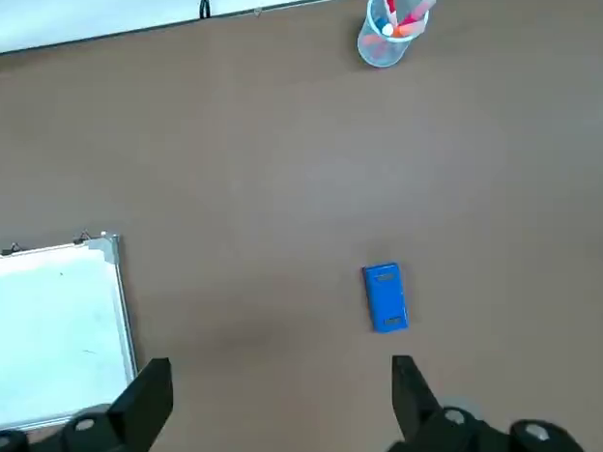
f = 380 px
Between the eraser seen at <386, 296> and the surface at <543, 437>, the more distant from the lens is the eraser seen at <386, 296>.
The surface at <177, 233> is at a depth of 62.9 cm.
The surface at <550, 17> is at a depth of 62.6 cm.
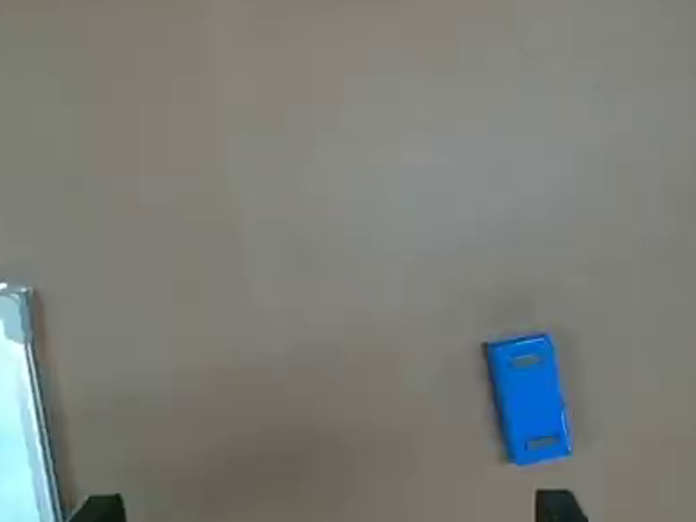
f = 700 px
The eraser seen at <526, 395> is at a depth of 59.6 cm.
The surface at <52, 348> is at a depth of 63.8 cm.
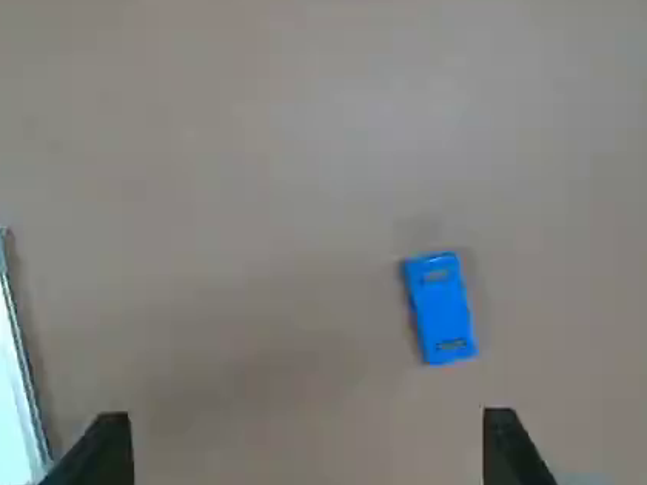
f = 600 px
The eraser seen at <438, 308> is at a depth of 59.7 cm.
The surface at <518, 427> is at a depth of 12.8 cm.
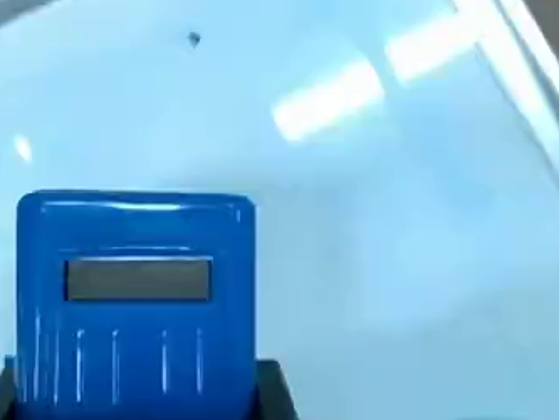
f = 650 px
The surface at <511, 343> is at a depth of 20.4 cm.
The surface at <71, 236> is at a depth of 12.8 cm.
